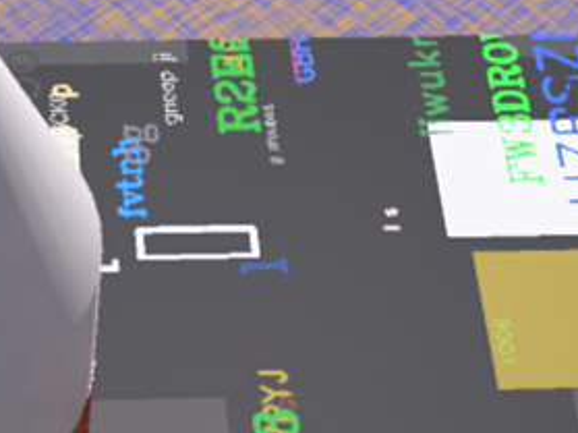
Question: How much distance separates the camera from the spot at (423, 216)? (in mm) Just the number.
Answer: 733

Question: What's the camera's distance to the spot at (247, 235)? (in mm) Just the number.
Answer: 723

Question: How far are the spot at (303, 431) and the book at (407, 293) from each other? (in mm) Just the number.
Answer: 53

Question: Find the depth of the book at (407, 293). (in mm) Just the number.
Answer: 717

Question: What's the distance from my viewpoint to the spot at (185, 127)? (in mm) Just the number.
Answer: 744

